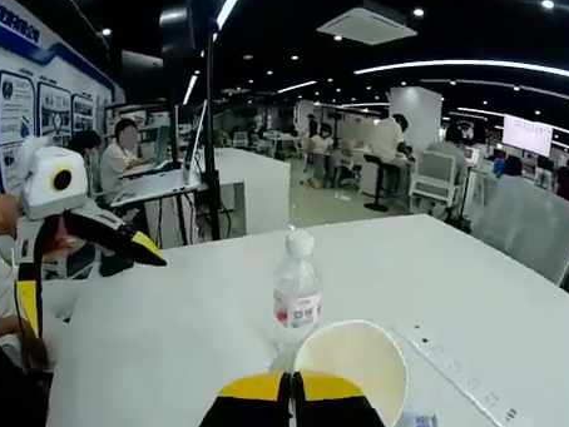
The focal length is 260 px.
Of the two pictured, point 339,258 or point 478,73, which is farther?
point 478,73

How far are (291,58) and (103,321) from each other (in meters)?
5.972

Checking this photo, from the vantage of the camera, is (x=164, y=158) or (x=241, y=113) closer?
(x=164, y=158)

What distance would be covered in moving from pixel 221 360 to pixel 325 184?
16.031ft

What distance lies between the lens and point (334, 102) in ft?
19.453

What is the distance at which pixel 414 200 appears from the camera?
3214 mm

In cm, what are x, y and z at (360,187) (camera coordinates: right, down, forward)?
(131.3, -48.1, 449.9)

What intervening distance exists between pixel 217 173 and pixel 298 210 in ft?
8.751

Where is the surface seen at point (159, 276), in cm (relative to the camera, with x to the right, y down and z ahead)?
(-28.7, 13.5, 54.9)

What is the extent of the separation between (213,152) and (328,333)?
91.1cm

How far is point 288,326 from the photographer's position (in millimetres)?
313

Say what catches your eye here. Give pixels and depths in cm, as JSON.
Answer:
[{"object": "cup", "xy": [360, 367], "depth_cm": 12.5}, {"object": "white power strip", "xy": [465, 381], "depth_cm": 26.8}]

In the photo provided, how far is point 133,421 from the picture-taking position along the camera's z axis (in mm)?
213

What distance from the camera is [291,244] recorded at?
0.305 meters

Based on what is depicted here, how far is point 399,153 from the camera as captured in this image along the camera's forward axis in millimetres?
3812

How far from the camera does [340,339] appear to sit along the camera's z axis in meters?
0.128

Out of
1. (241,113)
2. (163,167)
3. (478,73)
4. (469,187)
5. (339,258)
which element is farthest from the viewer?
(241,113)

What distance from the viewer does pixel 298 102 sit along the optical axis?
580.9 centimetres
